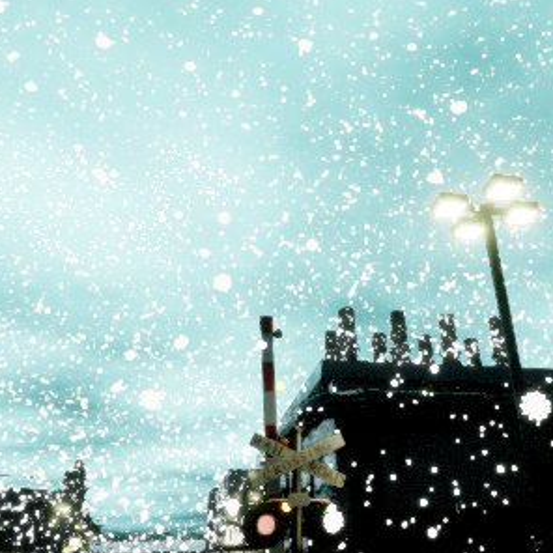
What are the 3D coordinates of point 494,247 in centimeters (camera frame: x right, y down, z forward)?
(490, -66, 1273)

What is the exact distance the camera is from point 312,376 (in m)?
27.1

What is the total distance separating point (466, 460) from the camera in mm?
25696

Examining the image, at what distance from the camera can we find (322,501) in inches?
459

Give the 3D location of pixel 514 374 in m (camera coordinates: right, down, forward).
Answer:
(4.77, 1.90, 11.48)

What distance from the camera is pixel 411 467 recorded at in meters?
25.3

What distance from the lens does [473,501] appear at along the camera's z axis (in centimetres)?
2502

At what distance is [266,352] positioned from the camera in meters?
12.9

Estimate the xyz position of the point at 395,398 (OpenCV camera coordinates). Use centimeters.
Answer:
(510, 495, 2472)

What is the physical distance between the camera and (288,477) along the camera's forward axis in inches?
1371

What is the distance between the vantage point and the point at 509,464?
25.9 m

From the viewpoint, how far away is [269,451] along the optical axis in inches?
470
